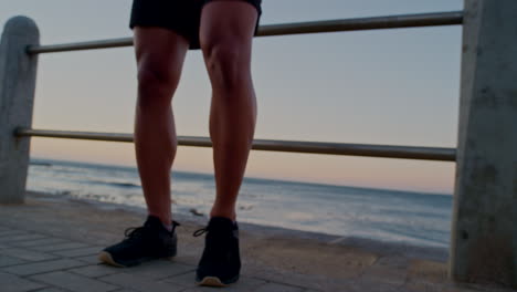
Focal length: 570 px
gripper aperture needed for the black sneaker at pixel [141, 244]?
About 0.10 m.
